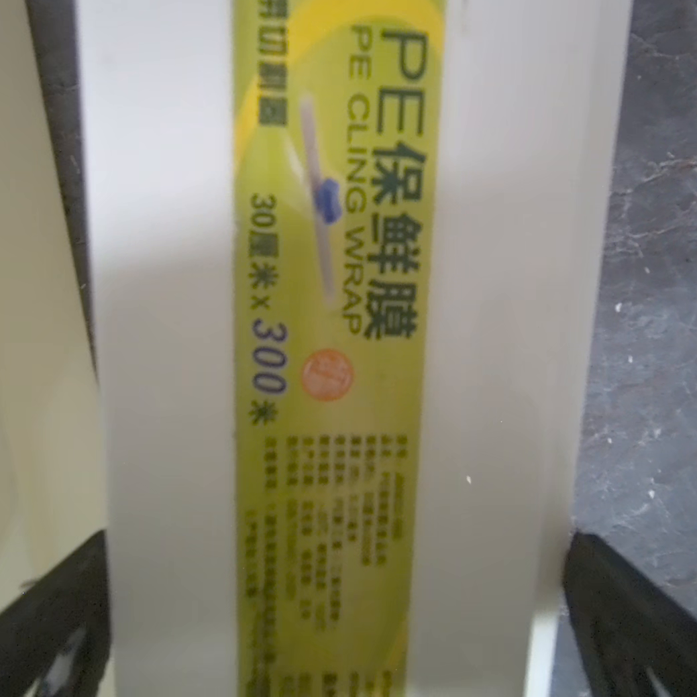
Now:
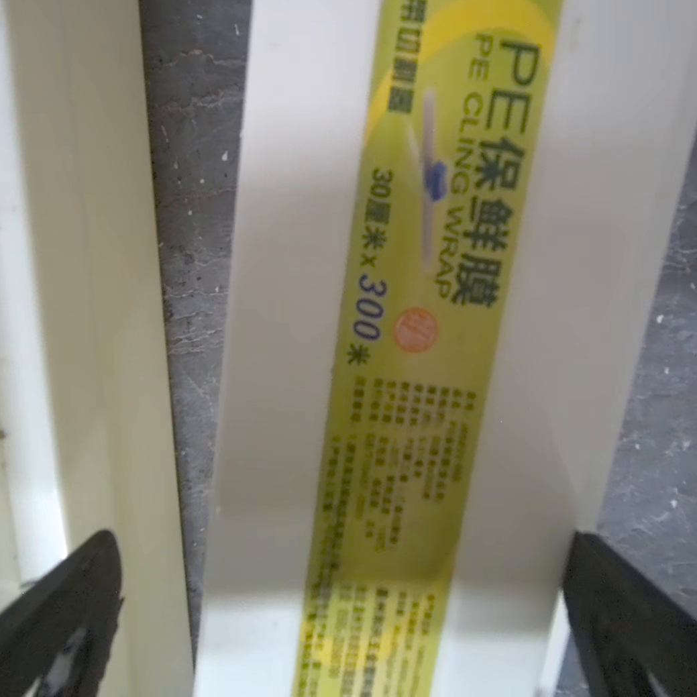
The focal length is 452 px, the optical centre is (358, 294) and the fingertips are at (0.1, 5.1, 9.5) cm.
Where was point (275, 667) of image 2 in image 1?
out of view
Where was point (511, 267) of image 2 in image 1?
[428, 288]
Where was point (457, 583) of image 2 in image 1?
[415, 654]
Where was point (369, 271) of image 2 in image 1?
[263, 314]
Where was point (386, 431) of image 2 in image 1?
[309, 495]
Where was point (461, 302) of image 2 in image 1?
[375, 336]
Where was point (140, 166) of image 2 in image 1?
[46, 201]
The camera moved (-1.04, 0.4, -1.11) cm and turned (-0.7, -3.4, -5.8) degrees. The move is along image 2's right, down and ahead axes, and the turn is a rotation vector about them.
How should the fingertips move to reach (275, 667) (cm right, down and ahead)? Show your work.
In image 1: out of view, so can't triangulate
Depth ≈ 9.2 cm
Right of the camera ≈ -1.7 cm
Down from the camera ≈ 7.1 cm
Offset = (right, down, depth) − fingertips = (-1.7, 7.1, 9.2) − (0.1, 5.1, 9.5) = (-1.8, 2.0, -0.3) cm
Is that point where the fingertips would close? maybe
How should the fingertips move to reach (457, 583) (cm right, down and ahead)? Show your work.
In image 1: (415, 654)
Lens distortion: small
Without the rotation = (415, 654) rotated by (0.7, 3.4, 5.8) degrees = (405, 653)
Shift in y = 653 − 583 = 70 px
Pixels from centre = 653 − 294 = 359 px
Depth = (focal length × move down − pixels from centre × move ahead) / shift = (452 × 0.4 − 359 × (-1.11)) / 70 = (180.8 − (-398.49)) / 70 = 579.29 / 70 = 8.3 cm
Right of the camera ≈ 1.8 cm
Down from the camera ≈ 4.9 cm
Offset = (right, down, depth) − fingertips = (1.8, 4.9, 8.3) − (0.1, 5.1, 9.5) = (1.7, -0.2, -1.2) cm
Is that point where the fingertips would close? yes
